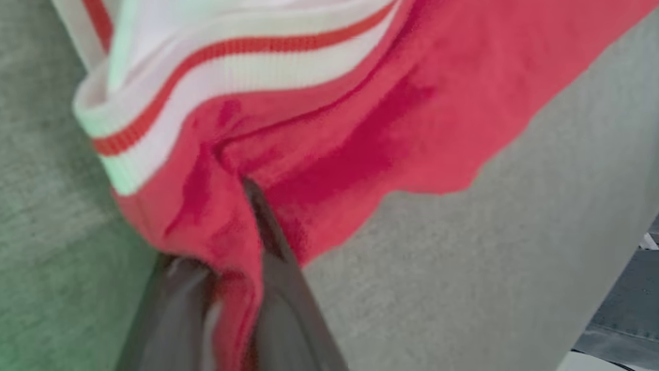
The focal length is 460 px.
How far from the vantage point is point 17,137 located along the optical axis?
0.077 metres

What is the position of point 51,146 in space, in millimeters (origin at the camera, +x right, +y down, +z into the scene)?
(-53, -7, 81)

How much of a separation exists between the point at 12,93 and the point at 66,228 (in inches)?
1.11

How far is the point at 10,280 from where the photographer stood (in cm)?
7.9

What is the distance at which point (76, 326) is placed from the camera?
88mm

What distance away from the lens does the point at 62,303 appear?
0.086m

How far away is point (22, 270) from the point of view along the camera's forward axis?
80 mm

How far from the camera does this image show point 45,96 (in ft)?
0.260

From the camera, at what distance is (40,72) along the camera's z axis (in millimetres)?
78

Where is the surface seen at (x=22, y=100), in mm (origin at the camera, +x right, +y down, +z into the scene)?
(-57, -15, 76)

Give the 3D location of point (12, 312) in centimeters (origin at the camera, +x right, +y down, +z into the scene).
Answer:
(-5.9, 2.5, 8.0)

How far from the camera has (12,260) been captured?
3.11 inches

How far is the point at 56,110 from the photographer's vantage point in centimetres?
8.1
